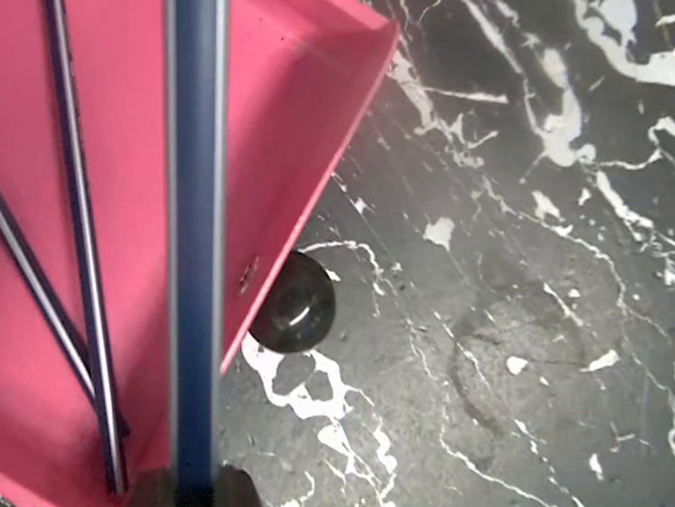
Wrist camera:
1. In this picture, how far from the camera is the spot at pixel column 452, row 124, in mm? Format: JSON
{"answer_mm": 232}
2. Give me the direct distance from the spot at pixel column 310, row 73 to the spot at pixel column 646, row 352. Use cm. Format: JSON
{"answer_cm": 15.2}
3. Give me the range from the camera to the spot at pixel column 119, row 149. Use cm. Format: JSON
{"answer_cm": 19.5}
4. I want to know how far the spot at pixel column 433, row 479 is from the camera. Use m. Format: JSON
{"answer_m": 0.240}
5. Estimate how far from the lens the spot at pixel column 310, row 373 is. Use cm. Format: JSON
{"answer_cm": 22.7}
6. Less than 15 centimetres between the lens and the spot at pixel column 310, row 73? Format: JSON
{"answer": false}
